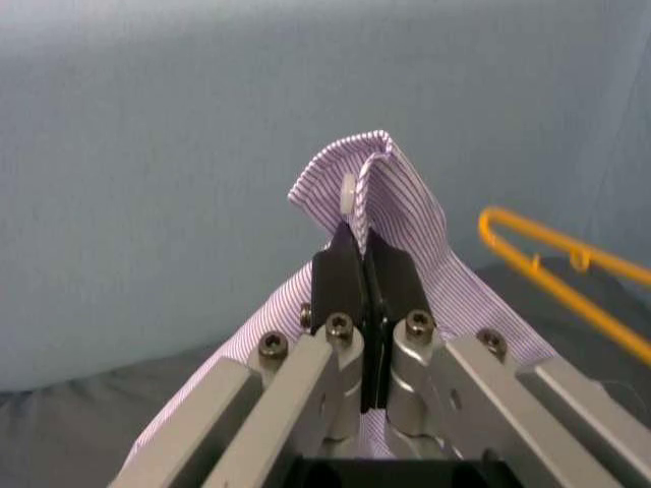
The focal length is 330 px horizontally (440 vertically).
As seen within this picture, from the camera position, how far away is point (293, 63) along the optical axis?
1.326ft

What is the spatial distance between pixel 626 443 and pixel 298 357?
65mm

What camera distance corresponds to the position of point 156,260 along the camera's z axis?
0.476m

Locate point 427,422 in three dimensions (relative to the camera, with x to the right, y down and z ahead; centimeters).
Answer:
(3.0, 3.8, 9.5)

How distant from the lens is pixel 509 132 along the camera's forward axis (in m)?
0.487

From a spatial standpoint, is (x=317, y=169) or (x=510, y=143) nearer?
(x=317, y=169)

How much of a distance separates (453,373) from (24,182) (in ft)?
1.721

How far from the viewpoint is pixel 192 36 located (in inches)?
14.84

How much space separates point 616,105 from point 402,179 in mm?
551

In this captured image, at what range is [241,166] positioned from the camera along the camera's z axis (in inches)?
17.40

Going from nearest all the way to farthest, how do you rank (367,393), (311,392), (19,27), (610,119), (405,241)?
(311,392) < (367,393) < (405,241) < (19,27) < (610,119)

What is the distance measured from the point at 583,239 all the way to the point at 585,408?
0.657m

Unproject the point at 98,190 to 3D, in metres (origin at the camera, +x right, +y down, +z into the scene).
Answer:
(-0.291, -0.054, 0.425)

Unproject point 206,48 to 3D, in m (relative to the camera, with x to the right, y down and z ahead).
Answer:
(-0.135, -0.173, 0.383)

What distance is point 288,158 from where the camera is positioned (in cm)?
44.5

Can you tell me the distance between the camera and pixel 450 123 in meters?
0.462

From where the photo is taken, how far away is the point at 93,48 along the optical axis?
0.367 metres

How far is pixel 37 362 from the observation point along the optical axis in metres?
0.508

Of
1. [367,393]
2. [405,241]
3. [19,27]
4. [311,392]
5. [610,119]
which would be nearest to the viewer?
[311,392]

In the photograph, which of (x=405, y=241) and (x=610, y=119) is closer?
(x=405, y=241)

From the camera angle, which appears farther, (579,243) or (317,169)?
(579,243)

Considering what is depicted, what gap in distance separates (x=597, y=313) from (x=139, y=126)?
68.4cm

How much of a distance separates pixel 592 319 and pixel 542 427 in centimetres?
58.1
